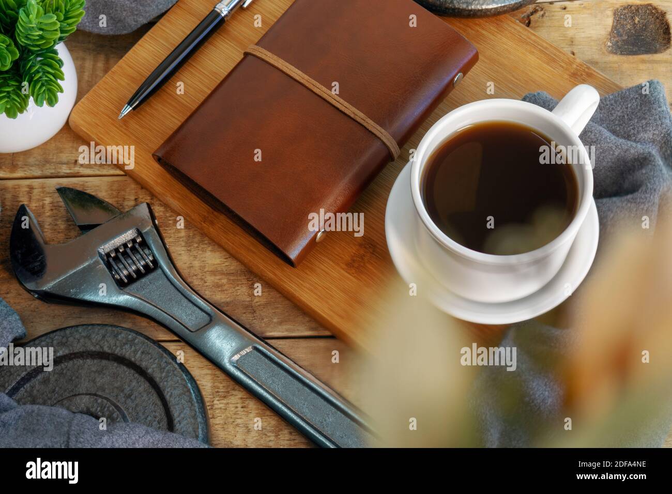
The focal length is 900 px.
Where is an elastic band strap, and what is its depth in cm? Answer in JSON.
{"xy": [326, 96], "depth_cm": 51.4}
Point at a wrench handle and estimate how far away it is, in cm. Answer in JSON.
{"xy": [281, 384], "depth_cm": 52.2}
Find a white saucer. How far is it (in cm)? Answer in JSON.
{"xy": [474, 308], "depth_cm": 48.1}
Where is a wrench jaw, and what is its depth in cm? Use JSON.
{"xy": [28, 252], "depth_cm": 53.7}
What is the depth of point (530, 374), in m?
0.486
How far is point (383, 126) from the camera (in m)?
0.514
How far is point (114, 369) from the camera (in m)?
0.525
